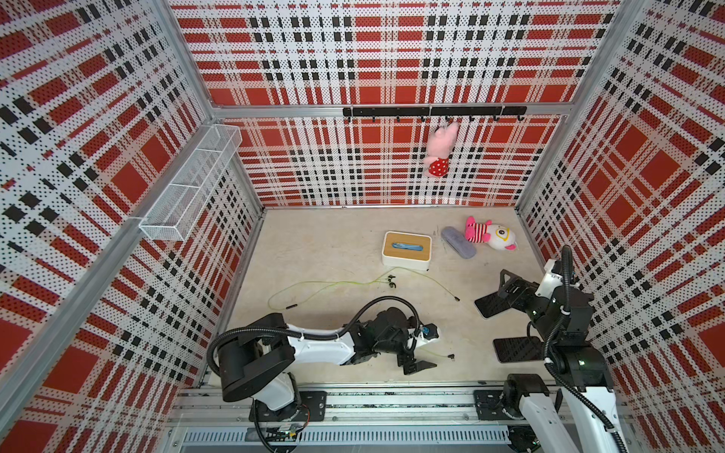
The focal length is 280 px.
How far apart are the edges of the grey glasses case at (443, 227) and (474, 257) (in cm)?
17.4
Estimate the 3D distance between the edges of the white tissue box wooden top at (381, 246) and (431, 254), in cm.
18.6
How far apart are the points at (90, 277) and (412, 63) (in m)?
0.921
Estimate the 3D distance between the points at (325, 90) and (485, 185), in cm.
76.1
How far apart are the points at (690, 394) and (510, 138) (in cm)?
83.8
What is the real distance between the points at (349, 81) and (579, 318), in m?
0.850
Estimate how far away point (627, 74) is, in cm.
74.0
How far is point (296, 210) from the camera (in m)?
1.274
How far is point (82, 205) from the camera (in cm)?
53.1
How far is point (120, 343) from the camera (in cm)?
60.5
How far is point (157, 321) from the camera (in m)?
0.707
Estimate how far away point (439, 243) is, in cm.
111.5
